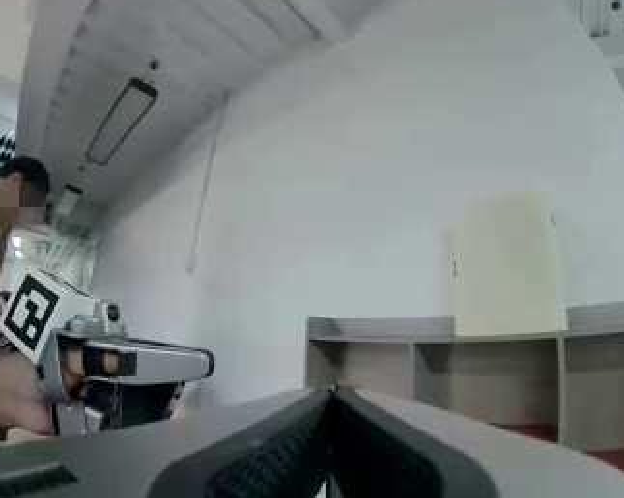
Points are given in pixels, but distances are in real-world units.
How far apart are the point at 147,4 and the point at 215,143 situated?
1.131 metres

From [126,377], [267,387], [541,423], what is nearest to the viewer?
[126,377]

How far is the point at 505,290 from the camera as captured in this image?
632 millimetres

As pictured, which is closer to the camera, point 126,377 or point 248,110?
point 126,377

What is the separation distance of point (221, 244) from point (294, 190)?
23.77 inches

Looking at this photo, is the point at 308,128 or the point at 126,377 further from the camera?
the point at 308,128

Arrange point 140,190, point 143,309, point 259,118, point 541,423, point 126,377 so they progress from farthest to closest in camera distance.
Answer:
1. point 140,190
2. point 143,309
3. point 259,118
4. point 541,423
5. point 126,377

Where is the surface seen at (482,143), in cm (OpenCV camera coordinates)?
(56.9, -35.9, 85.6)

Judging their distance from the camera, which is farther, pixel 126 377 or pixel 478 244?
pixel 478 244

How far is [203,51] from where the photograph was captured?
1900 mm

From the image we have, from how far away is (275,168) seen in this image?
61.53 inches

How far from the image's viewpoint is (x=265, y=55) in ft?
6.392

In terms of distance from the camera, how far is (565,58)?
70.5cm

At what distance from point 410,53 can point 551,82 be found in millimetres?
671

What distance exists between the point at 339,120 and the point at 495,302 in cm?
108.8

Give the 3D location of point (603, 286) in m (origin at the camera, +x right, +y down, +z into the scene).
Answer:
(0.735, 0.097, 0.531)

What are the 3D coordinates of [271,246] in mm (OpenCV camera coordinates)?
(-194, -14, 1390)

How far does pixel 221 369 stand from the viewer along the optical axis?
1399 mm

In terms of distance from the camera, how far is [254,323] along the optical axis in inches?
52.14

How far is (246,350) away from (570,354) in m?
1.238

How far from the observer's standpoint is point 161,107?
248.7 centimetres

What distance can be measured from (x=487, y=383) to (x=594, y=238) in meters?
0.493

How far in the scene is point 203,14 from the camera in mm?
1603
